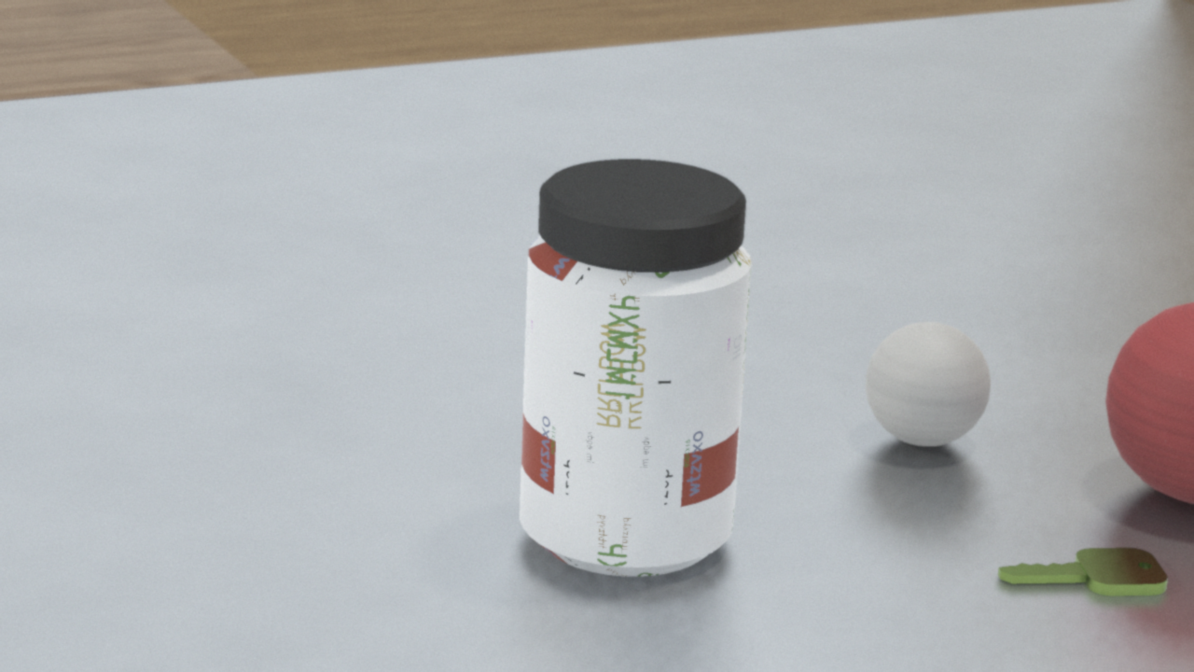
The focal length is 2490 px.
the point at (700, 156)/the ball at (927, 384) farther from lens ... The point at (700, 156)
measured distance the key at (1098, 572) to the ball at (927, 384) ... 9.2 centimeters
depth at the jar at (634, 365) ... 67.9 centimeters
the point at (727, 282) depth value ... 68.3 centimeters
